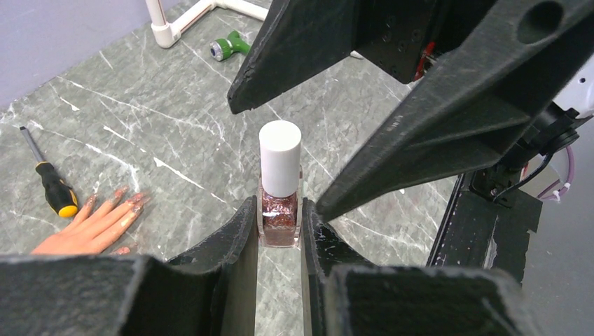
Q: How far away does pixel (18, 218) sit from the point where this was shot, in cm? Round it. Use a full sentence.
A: Pixel (18, 218) sits 41 centimeters from the camera.
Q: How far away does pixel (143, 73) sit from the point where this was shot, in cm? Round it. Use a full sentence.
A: Pixel (143, 73) sits 57 centimeters from the camera.
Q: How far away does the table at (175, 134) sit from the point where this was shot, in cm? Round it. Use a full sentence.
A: The table at (175, 134) sits 50 centimeters from the camera.
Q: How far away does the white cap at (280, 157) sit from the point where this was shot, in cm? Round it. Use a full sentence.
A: The white cap at (280, 157) sits 11 centimeters from the camera.
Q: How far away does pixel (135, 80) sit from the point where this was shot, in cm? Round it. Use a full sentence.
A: Pixel (135, 80) sits 56 centimeters from the camera.
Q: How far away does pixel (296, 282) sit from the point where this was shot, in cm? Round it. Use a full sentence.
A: Pixel (296, 282) sits 40 centimeters from the camera.
